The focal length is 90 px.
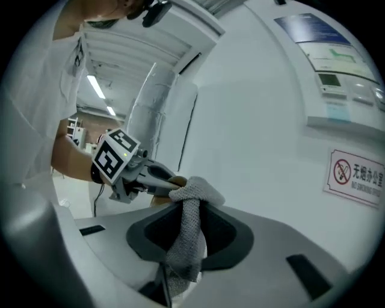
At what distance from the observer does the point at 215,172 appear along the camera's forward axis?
39.6 centimetres

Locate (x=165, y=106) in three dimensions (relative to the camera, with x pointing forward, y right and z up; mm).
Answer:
(504, -170, 292)

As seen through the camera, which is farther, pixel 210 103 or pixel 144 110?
pixel 210 103

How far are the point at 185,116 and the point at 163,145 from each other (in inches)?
9.64

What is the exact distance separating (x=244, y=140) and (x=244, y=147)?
0.027 meters

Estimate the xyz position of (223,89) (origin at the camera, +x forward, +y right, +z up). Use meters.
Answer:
(0.444, 0.177, 0.377)

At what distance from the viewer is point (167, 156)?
1.853ft

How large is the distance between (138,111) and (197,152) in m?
0.400

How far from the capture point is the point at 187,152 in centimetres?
58.2

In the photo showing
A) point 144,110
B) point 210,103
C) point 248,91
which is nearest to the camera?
point 248,91

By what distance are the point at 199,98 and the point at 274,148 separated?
58.8cm

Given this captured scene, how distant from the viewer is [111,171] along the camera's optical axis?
0.410 feet

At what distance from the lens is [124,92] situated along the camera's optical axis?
8.211 ft

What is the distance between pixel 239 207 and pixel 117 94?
4.556 meters

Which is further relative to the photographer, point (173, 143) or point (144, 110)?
point (173, 143)

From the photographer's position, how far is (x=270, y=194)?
214 millimetres

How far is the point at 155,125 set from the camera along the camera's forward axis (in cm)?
48.9

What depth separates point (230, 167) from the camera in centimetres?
34.7

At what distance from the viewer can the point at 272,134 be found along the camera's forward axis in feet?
0.798

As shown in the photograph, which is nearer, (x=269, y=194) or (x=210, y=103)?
(x=269, y=194)

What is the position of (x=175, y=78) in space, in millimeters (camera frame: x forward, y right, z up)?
(506, -116, 524)

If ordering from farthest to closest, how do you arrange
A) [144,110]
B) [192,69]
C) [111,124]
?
[111,124], [192,69], [144,110]

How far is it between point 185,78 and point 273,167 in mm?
1326
